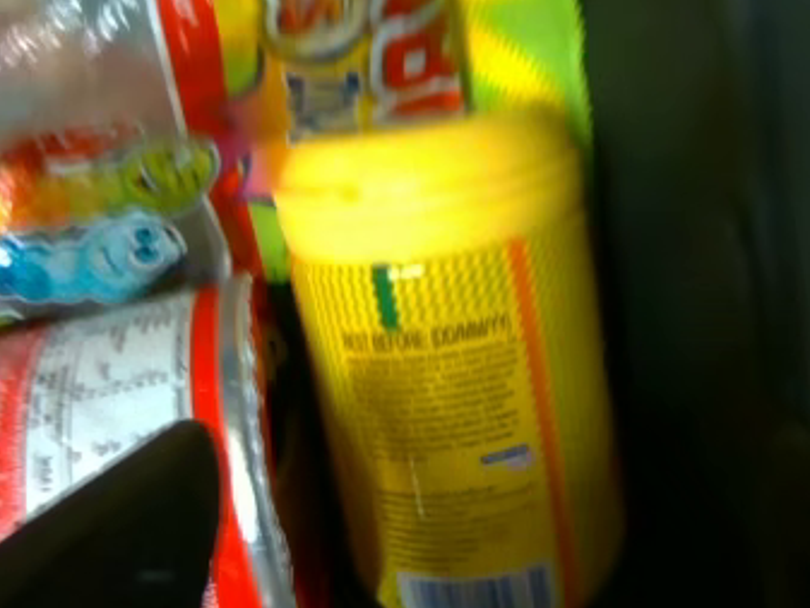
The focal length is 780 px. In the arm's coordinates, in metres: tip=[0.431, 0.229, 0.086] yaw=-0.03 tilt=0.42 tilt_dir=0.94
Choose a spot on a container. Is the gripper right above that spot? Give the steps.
Container: at (431, 212)
Going straight down, the gripper lands at: (432, 393)
Offset right in the image ≈ 0.000 m
Offset up in the image ≈ 0.029 m
Image right, in the arm's axes = (cos(yaw), sin(yaw)) = (cos(-0.03), sin(-0.03)) = (1.000, -0.030)
Image up, in the arm's axes = (-sin(yaw), cos(yaw)) = (0.030, 1.000)
Move = offset right * image right + offset up * image up = 0.000 * (1.000, -0.030) + 0.029 * (0.030, 1.000) = (0.001, 0.029) m
New position = tip + move = (0.431, 0.229) + (0.001, 0.029) = (0.432, 0.258) m
Length of the move = sqrt(0.001^2 + 0.029^2) = 0.029 m
Lined up (within 0.02 m)? 0.029 >= 0.02, so no
